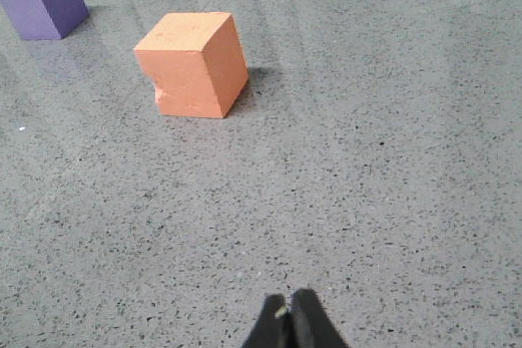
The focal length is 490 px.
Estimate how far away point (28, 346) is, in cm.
27.5
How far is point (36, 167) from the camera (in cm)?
39.4
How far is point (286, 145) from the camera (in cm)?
36.3
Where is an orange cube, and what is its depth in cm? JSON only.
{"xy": [192, 58], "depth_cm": 36.5}
